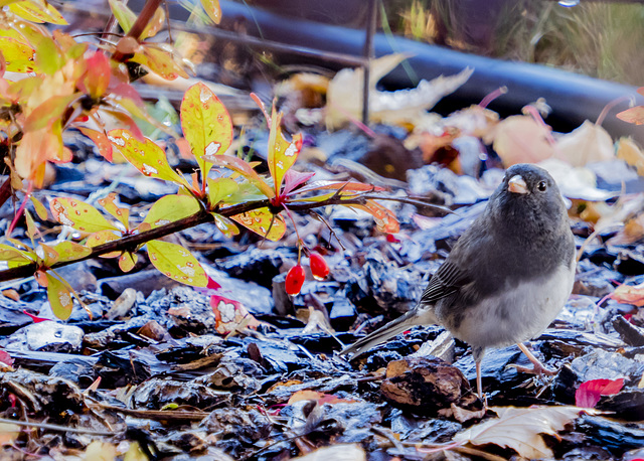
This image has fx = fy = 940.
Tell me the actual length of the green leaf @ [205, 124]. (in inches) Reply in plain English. In the real world, the longest dimension of the green leaf @ [205, 124] is about 1.2 in.
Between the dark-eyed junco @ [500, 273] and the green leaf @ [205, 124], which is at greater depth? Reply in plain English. Looking at the dark-eyed junco @ [500, 273] and the green leaf @ [205, 124], the one further back is the dark-eyed junco.
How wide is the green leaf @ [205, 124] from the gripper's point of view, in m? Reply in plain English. A gripper closing on the green leaf @ [205, 124] needs an opening of about 0.016 m.
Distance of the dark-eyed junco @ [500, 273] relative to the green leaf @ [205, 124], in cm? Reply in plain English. Straight-line distance, the green leaf @ [205, 124] to the dark-eyed junco @ [500, 273]: 14.7 cm.
